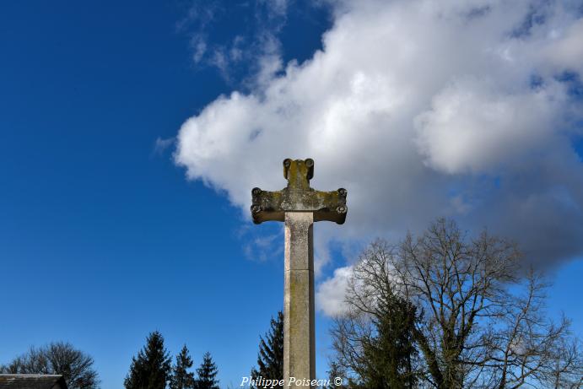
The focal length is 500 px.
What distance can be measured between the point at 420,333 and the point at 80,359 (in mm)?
47739

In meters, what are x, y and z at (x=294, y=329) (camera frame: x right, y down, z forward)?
(0.05, 1.89, 7.02)

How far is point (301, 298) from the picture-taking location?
7.16 m

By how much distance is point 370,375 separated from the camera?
2505 centimetres

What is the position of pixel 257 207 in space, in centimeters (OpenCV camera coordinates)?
(-52, 19, 769)

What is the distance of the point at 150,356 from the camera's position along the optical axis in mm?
44750

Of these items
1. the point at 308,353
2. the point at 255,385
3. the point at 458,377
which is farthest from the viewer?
the point at 255,385

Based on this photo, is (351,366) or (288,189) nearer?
(288,189)

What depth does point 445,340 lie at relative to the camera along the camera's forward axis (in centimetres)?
2575

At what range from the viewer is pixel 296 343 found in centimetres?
697

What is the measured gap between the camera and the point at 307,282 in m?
7.26

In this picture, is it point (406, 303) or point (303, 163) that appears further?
point (406, 303)

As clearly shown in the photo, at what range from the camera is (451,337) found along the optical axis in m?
26.1

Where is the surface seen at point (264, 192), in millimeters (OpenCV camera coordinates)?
(-421, -26, 7809)

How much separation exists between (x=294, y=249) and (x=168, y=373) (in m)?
43.6

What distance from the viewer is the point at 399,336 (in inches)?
1025

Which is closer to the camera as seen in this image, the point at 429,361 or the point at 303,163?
the point at 303,163

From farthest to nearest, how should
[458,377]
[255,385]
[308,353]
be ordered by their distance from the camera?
[255,385] → [458,377] → [308,353]

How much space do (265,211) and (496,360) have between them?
2129cm

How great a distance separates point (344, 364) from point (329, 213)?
74.5 ft

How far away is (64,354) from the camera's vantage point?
5962 cm

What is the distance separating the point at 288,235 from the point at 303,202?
564 millimetres

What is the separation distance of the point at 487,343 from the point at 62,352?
5265 centimetres
